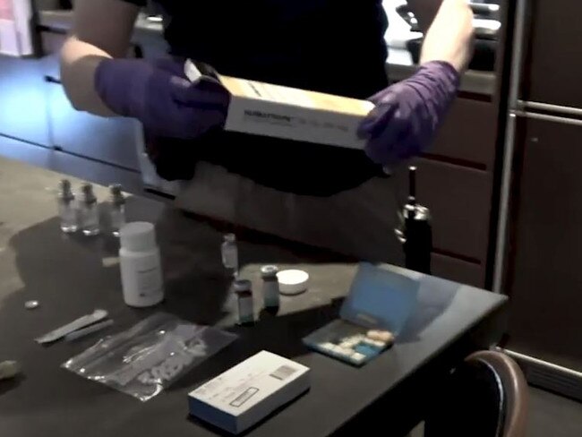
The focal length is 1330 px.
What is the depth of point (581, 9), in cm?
214.1
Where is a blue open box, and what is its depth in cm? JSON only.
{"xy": [369, 312], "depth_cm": 141.3}
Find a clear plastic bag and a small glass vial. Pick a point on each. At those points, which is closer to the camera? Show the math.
Clear plastic bag: pixel (149, 355), depth ≈ 136.9 cm
Small glass vial: pixel (66, 207), depth ≈ 169.5 cm
Depths: 136.9 < 169.5
Answer: clear plastic bag
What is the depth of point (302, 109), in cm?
135.4
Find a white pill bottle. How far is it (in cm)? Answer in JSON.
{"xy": [141, 265], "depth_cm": 146.2}
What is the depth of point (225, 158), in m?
1.663
